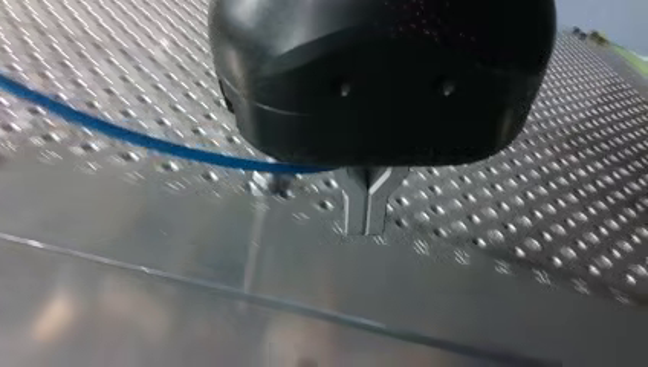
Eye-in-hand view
- Estimate the distance that separates the surface at [174, 285] and the surface at [95, 338].
- 3.2 cm
- What's the distance from my viewpoint to the surface at [615, 103]?
- 48.7 cm
- What's the range from the camera to the surface at [174, 285]?
- 17.4 cm
- Depth of the surface at [95, 338] from the viewer?
- 15.0 cm
- Need depth of the surface at [40, 64] from the camera.
- 29.1 cm
- Can you tell how far the surface at [587, 266] is from the camera?
- 24.1 cm
- From where this photo was taken, how far away is the surface at [491, 253]?
- 23.3 cm
- Determine whether the surface at [228, 147] is positioned at a distance of less than 60 cm from the camera.
- yes
